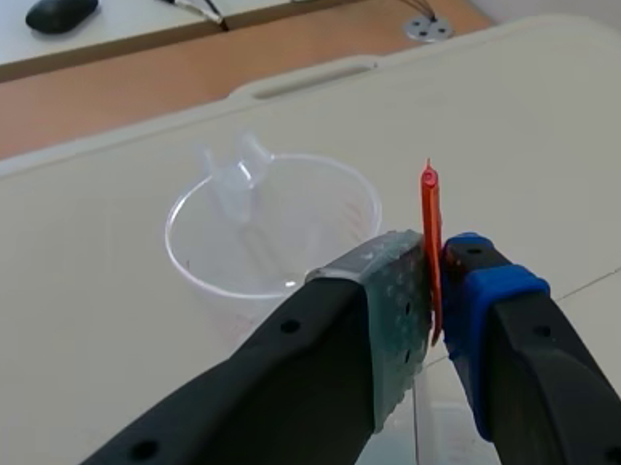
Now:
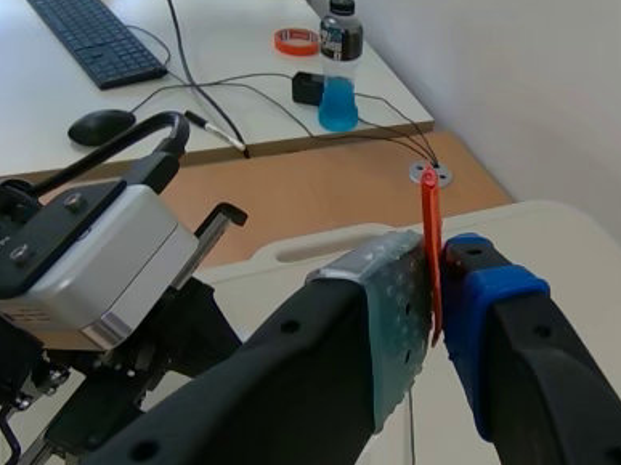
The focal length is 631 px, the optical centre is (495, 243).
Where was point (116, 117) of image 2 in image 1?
[75, 0]
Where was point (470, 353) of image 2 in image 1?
on the gripper
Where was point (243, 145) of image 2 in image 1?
[219, 17]
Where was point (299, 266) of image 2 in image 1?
[279, 102]
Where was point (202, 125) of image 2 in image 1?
[172, 1]
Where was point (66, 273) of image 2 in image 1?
out of view
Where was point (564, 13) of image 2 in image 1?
out of view
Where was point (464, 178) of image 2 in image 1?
[464, 25]
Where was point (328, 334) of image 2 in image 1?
on the gripper
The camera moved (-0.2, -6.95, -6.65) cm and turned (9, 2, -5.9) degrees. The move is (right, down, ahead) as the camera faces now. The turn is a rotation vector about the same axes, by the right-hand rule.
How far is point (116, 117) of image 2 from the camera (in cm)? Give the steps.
Same point in image 1: (75, 0)
Lens distortion: too large to triangulate
Estimated depth ≈ 97.2 cm
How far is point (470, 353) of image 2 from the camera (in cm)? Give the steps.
Same point in image 1: it moves with the camera, so can't triangulate
Estimated depth ≈ 10.6 cm
